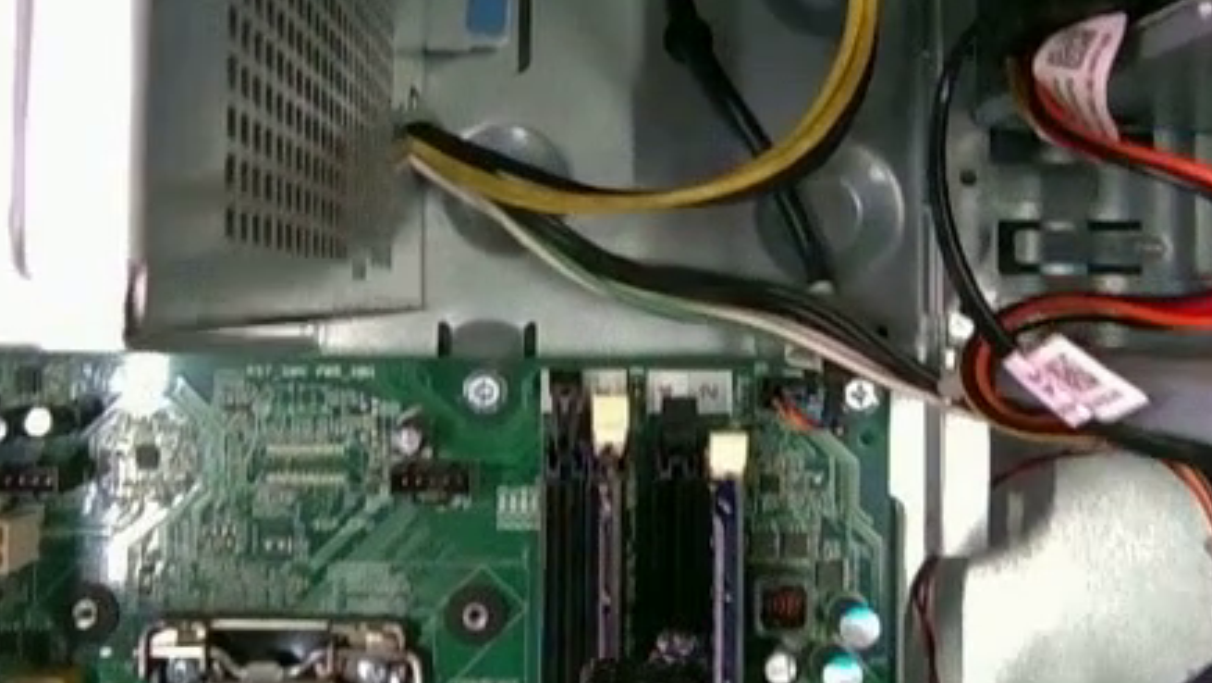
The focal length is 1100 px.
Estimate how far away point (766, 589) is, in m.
0.208
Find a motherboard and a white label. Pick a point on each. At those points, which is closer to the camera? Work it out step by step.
Motherboard: at (48, 626), depth ≈ 21.1 cm
White label: at (1077, 62), depth ≈ 15.8 cm
Comparison: 15.8 < 21.1
Answer: white label
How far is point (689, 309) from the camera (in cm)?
21.2
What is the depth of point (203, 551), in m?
0.212
